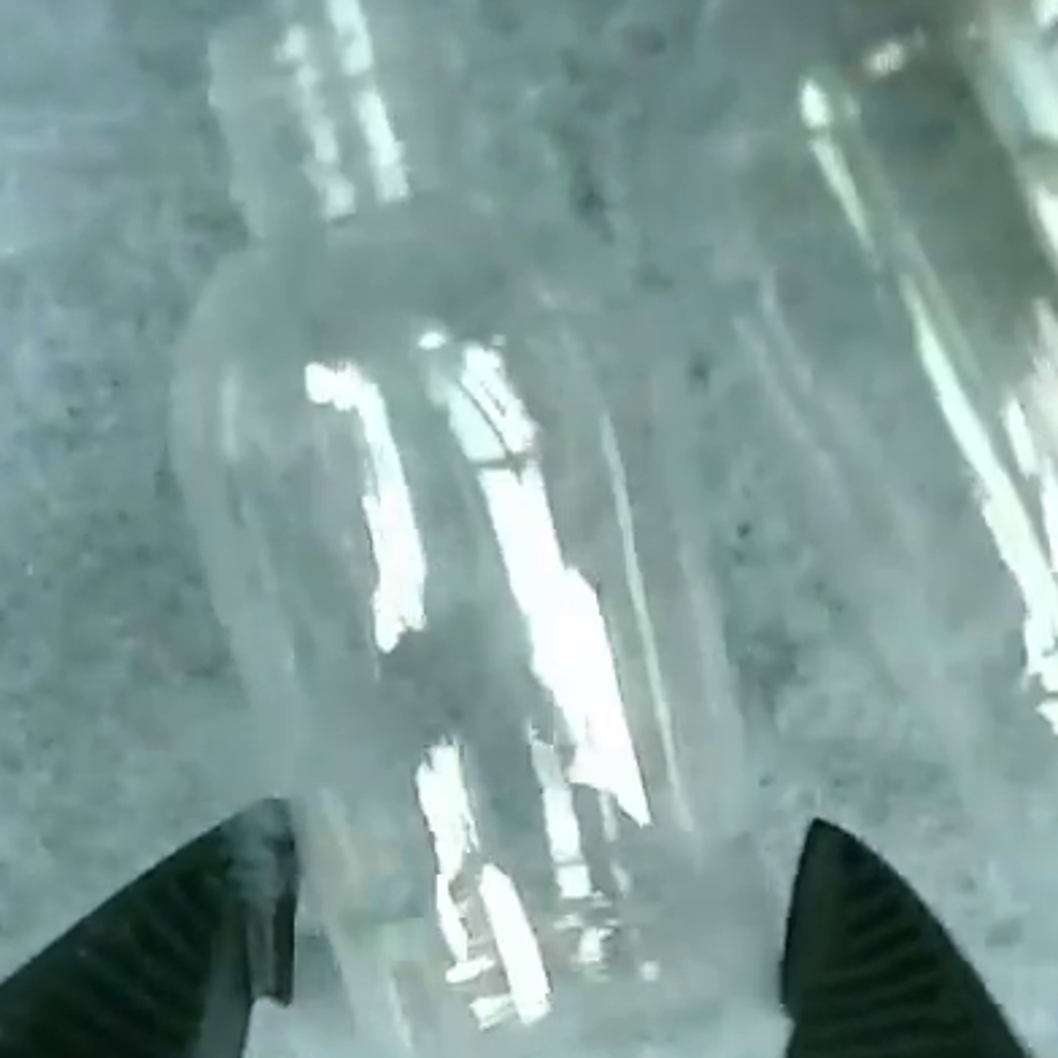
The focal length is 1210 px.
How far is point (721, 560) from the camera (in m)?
0.128
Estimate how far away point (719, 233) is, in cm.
11.7
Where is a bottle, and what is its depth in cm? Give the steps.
Position in the image: (430, 473)
Edges: (249, 691), (700, 561)
Size in pixels = sqrt((700 - 249)^2 + (691 - 561)^2) = 469 px
Real size ≈ 5.0 cm
Depth = focal length * real size / size in pixels = 1210 * 5.0 / 469 = 12.9 cm
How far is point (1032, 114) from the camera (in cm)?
11.3
